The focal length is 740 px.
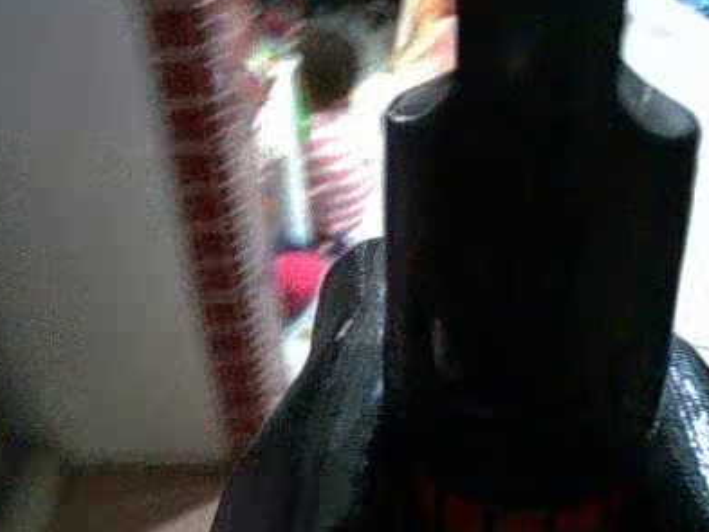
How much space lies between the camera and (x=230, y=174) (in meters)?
0.819

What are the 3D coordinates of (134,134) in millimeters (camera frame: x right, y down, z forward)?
(-227, -138, 800)

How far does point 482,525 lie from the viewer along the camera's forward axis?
62 millimetres

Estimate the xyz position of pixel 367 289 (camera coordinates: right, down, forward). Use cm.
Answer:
(0.2, 0.3, 8.1)

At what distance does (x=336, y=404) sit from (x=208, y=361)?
3.035 ft

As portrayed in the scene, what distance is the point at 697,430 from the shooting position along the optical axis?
6.1cm

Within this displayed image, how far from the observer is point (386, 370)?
65 millimetres

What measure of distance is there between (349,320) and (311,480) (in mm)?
22

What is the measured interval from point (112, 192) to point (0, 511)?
43.7cm

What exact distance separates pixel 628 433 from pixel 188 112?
0.759 m

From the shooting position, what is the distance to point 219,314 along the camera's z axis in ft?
3.012

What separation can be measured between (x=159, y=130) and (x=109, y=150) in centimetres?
6.4

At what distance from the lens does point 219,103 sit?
2.531 feet

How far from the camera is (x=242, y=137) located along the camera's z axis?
34.29 inches

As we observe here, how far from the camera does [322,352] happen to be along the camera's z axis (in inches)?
2.86

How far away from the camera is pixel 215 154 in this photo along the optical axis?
31.33 inches

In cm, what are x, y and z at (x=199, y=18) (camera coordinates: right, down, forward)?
(-14.4, -23.4, 71.7)
